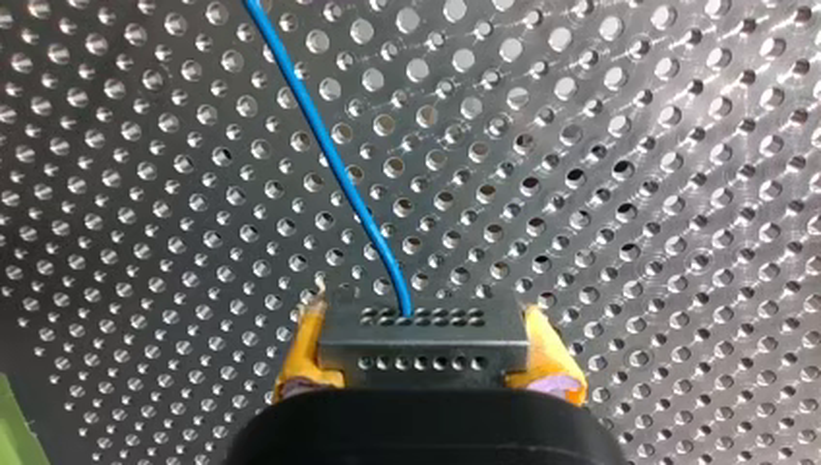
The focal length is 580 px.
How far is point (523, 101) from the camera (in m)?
0.25
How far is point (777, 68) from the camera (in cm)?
23.4
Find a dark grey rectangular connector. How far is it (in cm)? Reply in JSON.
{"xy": [448, 347], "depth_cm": 11.4}
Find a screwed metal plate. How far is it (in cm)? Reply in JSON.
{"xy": [579, 138], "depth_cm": 25.5}
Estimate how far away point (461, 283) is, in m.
0.29
